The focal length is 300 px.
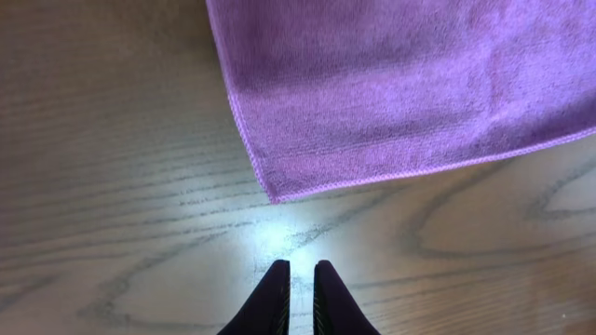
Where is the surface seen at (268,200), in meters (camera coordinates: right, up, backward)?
(-0.020, -0.020, -0.184)

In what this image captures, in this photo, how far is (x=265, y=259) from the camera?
0.197 metres

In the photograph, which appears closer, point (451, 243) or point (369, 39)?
point (369, 39)

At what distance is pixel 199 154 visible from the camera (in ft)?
0.561

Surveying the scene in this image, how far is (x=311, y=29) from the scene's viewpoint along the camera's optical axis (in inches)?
6.17

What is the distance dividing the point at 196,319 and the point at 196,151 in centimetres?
11.9

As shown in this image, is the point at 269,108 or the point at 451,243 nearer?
the point at 269,108

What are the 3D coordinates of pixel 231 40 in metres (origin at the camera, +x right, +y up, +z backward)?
(-0.035, 0.064, -0.152)

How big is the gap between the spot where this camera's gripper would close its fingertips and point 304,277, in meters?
0.117

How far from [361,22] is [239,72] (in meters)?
0.068

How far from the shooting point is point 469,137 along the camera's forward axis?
18.1cm

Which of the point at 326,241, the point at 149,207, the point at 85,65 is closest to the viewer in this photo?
the point at 85,65

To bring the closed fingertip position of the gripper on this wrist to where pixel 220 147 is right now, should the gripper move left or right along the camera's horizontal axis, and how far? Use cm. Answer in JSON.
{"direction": "left", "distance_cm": 4.5}

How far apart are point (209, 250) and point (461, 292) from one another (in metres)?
0.187

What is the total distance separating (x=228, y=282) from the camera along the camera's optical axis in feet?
0.653

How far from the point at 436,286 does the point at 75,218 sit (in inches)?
9.53

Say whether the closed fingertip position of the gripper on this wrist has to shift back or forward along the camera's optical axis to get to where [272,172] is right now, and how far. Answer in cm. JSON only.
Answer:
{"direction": "forward", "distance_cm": 7.7}

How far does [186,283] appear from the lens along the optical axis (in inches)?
7.70

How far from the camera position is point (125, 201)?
0.174 m

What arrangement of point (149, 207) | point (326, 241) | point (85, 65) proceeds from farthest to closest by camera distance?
point (326, 241), point (149, 207), point (85, 65)

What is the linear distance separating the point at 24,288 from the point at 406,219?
243 millimetres

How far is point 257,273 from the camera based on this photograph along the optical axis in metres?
0.199

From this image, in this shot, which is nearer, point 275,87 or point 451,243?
point 275,87

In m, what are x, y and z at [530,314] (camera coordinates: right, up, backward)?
(0.186, -0.119, -0.242)

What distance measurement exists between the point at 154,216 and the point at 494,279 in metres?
0.244

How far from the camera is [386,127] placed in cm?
17.1

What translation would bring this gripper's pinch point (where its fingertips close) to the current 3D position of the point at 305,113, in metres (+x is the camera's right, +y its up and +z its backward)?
(0.004, 0.064, -0.072)
